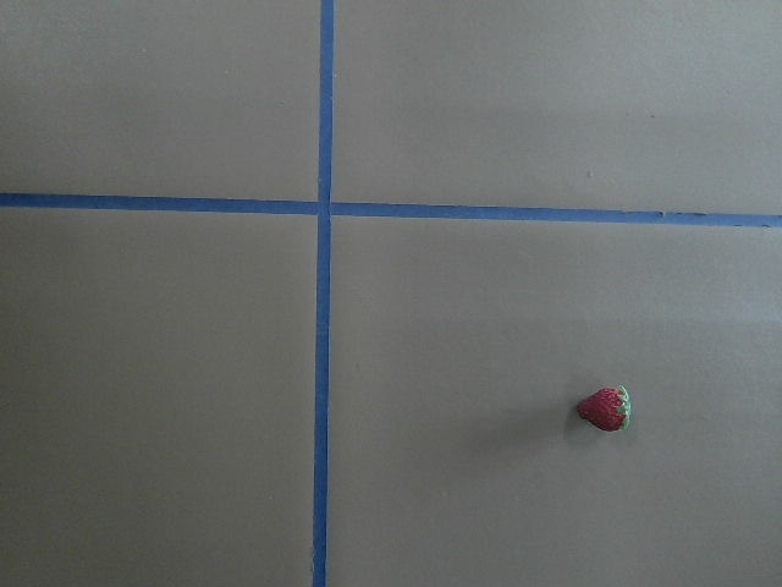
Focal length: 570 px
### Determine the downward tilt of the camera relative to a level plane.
about 84 degrees

